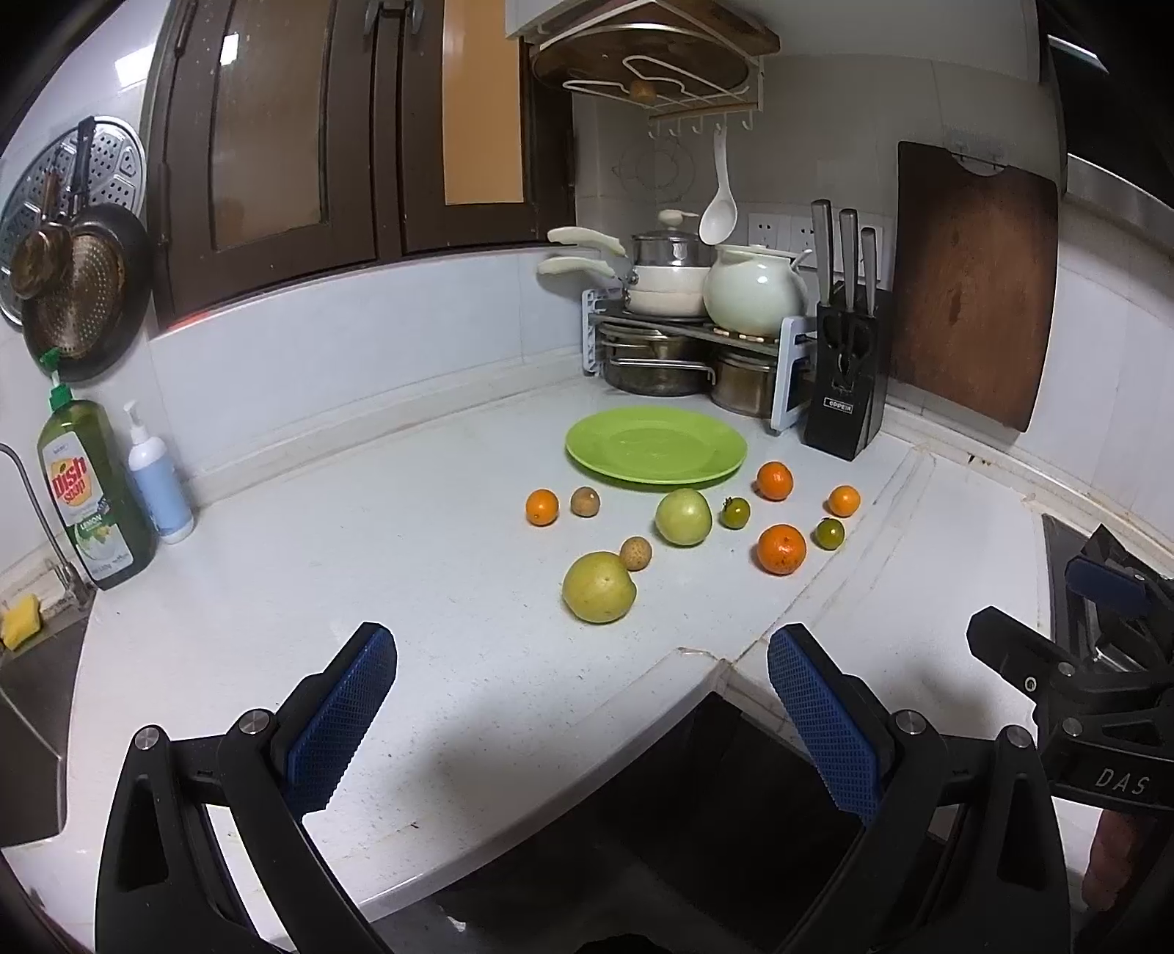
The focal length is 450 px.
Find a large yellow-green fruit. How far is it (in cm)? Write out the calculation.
Location: (596, 584)
Opposite edges: (578, 559), (618, 618)
Span in pixels = sqrt((618 - 578)^2 + (618 - 559)^2) = 71 px
Real span ≈ 4.9 cm
Depth = focal length * real span / span in pixels = 450 * 4.9 / 71 = 31.1 cm
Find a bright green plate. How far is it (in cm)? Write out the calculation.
Location: (637, 445)
Opposite edges: (566, 439), (746, 451)
Span in pixels = sqrt((746 - 566)^2 + (451 - 439)^2) = 180 px
Real span ≈ 22.1 cm
Depth = focal length * real span / span in pixels = 450 * 22.1 / 180 = 55.2 cm
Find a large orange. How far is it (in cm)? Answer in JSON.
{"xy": [780, 551], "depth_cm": 33.6}
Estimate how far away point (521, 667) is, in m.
0.28
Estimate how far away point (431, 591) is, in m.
0.35
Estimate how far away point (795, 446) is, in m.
0.57
